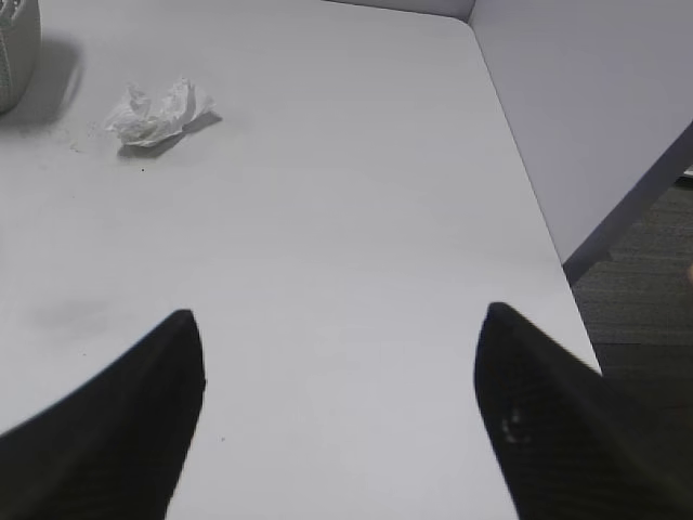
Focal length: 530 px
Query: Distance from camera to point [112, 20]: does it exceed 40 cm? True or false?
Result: true
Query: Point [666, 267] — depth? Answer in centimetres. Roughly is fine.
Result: ~148 cm
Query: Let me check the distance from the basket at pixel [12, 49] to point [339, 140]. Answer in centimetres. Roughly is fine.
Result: ~27 cm
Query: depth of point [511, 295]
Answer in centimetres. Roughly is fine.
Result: ~42 cm
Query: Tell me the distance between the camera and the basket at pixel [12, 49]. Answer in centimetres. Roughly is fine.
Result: ~42 cm
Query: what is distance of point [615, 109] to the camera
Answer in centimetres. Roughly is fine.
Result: ~40 cm
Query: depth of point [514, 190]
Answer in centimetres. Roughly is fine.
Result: ~49 cm
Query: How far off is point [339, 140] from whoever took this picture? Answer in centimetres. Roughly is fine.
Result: ~50 cm
